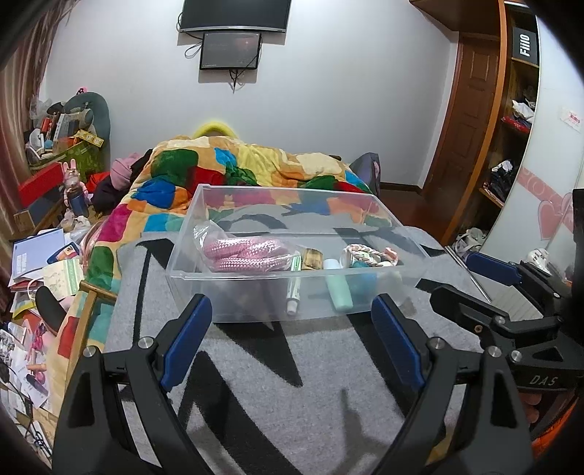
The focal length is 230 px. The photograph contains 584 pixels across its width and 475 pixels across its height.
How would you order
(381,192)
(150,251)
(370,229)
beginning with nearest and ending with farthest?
(150,251), (370,229), (381,192)

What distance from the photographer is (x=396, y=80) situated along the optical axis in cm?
146.5

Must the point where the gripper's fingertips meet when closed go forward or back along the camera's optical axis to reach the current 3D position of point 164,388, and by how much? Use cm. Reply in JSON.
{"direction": "back", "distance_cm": 7.8}

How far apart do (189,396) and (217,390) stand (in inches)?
1.00

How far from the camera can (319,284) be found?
0.602 ft

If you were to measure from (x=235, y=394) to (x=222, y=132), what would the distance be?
1655 millimetres

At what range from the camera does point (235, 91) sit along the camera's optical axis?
1311 mm

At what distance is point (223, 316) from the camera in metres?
0.191

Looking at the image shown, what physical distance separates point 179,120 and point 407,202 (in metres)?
2.195

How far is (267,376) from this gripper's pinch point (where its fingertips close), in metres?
0.094

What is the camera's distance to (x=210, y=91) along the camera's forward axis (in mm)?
1261

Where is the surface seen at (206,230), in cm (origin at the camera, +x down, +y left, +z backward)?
(-0.6, 7.2, -17.8)

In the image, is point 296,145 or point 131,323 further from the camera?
point 296,145

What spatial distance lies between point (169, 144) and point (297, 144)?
1.209m

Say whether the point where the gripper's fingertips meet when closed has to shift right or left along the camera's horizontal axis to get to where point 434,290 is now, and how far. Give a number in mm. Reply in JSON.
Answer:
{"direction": "right", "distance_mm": 85}

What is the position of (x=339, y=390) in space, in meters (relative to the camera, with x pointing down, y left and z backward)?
(0.133, -0.041, -0.159)

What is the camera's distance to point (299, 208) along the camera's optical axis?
0.313m

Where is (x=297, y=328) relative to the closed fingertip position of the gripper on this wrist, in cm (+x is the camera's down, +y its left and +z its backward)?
(5.6, -0.6, -7.9)

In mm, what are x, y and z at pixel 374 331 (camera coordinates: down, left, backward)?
(101, -88, -214)

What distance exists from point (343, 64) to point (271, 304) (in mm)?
1840

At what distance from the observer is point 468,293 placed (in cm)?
27.0

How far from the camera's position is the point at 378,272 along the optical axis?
0.189 m

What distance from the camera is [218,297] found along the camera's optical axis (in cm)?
17.1

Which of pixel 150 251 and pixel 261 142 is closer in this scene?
pixel 150 251

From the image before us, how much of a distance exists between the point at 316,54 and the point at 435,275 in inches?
66.73

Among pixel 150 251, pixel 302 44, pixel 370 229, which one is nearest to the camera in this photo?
pixel 150 251

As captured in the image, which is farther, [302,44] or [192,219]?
[302,44]
